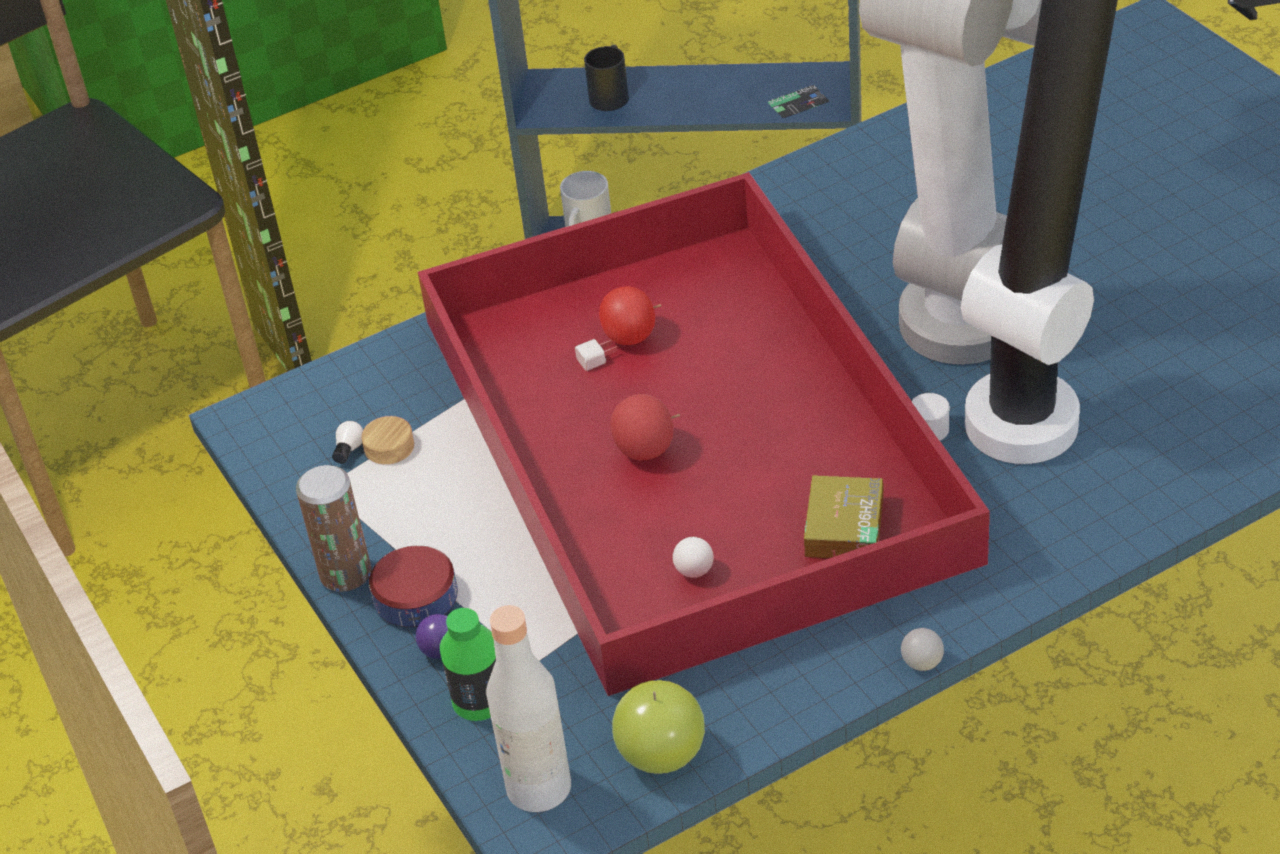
What's the distance to the can seen at x=334, y=528 from the camera position? Reply in plain English.
The camera's distance to the can seen at x=334, y=528 comes out to 7.1 feet.
Estimate the distance that separates the box seen at x=842, y=515 and the can seen at x=334, y=528. Reply in plain English.
From the box seen at x=842, y=515 to the can seen at x=334, y=528 it is 1.6 feet.
The point at x=11, y=232 and the bottle seen at x=468, y=663: which one is nearer to the camera? Reply in plain English.
Of the point at x=11, y=232 and the bottle seen at x=468, y=663, the one in front from the camera's view is the bottle seen at x=468, y=663.
Less than 3.9 feet from the camera: is that where the cylinder seen at x=388, y=440 is?
no
How much distance separates the camera from the box seen at x=842, y=515? Reply in plain English.
The z-distance from the camera to the box seen at x=842, y=515 is 7.3 feet.
Tell me the distance from the viewpoint to the point at x=765, y=311. Reply in plain English.
Relative to the camera, the point at x=765, y=311 sits at a depth of 8.2 feet.
The point at x=1135, y=722 or the point at x=1211, y=164: which one is nearer the camera? Reply in plain English.
Of the point at x=1135, y=722 and the point at x=1211, y=164, the shallower in depth is the point at x=1211, y=164.
